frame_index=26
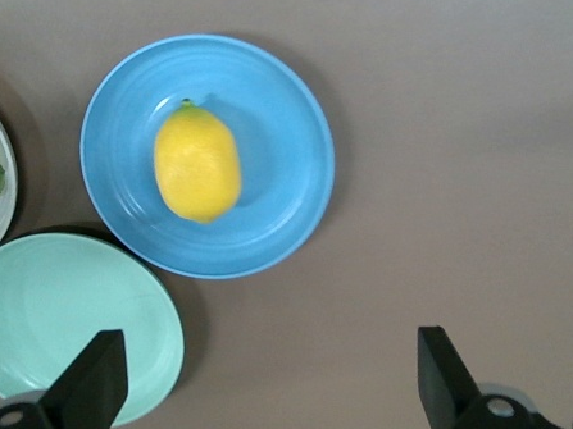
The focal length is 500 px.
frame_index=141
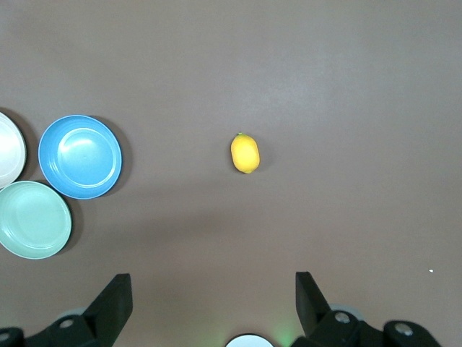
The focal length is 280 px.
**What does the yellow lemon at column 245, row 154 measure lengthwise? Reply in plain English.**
Looks like 0.091 m.

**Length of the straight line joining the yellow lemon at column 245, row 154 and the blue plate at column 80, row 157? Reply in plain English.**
The distance is about 0.395 m.

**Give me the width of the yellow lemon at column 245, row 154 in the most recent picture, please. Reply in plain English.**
About 0.059 m, judging by the image.

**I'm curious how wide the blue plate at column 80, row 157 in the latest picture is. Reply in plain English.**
Close to 0.193 m.

